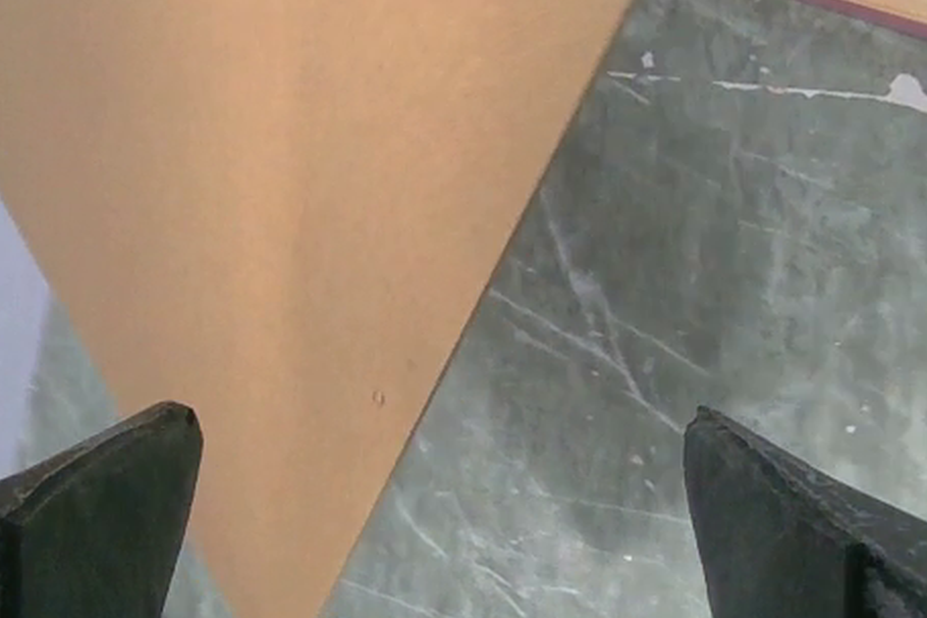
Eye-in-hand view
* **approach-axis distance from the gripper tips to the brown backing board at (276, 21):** 11.3 cm
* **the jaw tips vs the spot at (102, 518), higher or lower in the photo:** higher
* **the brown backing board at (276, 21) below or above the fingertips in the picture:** above
